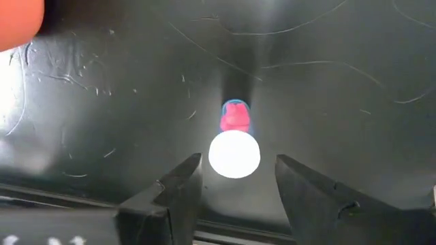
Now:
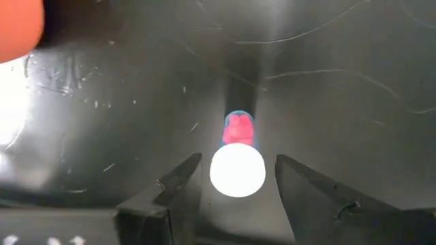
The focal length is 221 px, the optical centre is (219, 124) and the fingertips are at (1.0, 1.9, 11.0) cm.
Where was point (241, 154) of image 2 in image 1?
[238, 141]
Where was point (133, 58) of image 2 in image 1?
[133, 47]
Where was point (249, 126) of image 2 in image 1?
[245, 115]
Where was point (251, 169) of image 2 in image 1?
[248, 154]
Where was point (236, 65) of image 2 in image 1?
[232, 56]
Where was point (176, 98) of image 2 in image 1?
[175, 87]
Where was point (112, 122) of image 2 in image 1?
[112, 109]
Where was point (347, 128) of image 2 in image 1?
[337, 117]
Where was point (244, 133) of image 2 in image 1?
[241, 121]
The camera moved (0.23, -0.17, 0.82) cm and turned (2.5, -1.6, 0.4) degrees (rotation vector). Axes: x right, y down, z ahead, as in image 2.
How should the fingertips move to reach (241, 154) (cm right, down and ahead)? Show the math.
Match in image 1: (238, 141)
Lens distortion: small
Corrected for the turn = (238, 141) rotated by (-2.5, 1.6, -0.4) degrees = (244, 151)
Parallax in x = 244 - 241 = 3 px, too small to triangulate
Estimated depth: about 11.3 cm
Right of the camera = (x - centre x) * depth / focal length = (241 - 219) * 11.3 / 221 = 1.1 cm
Down from the camera = (y - centre y) * depth / focal length = (154 - 124) * 11.3 / 221 = 1.5 cm
From the fingertips = (right, down, depth) - fingertips = (1.1, 1.5, 11.3) - (1.0, 1.9, 11.0) = (0.1, -0.4, 0.3) cm
Would the fingertips close on that exact spot? yes
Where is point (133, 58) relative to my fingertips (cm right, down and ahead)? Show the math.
Match in image 1: (133, 47)
Lens distortion: small
Corrected for the turn = (133, 47) rotated by (-2.5, 1.6, -0.4) degrees = (141, 59)
Parallax in x = 141 - 133 = 8 px, too small to triangulate
Estimated depth: about 15.3 cm
Right of the camera = (x - centre x) * depth / focal length = (133 - 219) * 15.3 / 221 = -6.0 cm
Down from the camera = (y - centre y) * depth / focal length = (58 - 124) * 15.3 / 221 = -4.6 cm
From the fingertips = (right, down, depth) - fingertips = (-6.0, -4.6, 15.3) - (1.0, 1.9, 11.0) = (-7.0, -6.5, 4.3) cm
Would the fingertips close on that exact spot? no
